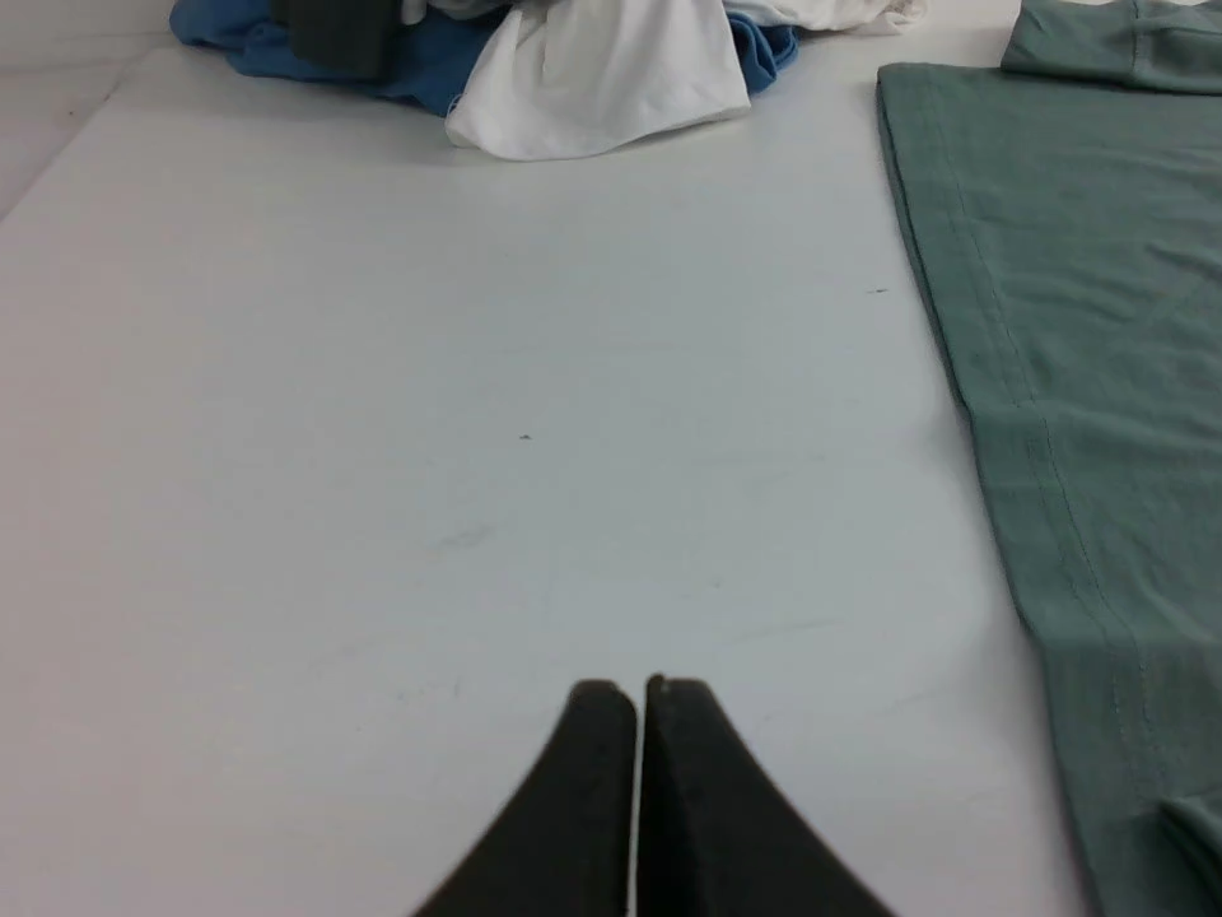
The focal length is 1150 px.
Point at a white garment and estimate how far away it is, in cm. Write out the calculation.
Location: (601, 71)
Edges: (469, 80), (742, 80)
Size in pixels = 742 - 469 = 273 px
Physical size ~ 12.9 cm
Depth = focal length * physical size / size in pixels = 1150 * 12.9 / 273 = 54.3 cm
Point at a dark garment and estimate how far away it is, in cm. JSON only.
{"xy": [1166, 240], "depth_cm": 42.1}
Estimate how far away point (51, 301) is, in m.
0.483
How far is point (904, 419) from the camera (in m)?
0.362
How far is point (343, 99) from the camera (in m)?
0.626
